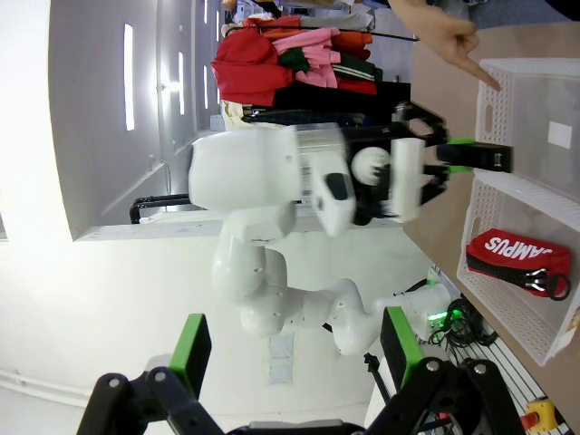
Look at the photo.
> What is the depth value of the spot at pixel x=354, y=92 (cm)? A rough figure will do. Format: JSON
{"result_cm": 178}
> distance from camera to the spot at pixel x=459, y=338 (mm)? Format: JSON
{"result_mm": 843}
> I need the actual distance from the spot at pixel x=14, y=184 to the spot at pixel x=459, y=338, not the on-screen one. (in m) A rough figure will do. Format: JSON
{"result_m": 2.53}
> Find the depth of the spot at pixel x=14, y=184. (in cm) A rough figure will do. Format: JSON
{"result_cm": 162}
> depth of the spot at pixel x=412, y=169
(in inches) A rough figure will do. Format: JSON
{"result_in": 11}
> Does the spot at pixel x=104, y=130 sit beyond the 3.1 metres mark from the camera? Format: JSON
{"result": false}
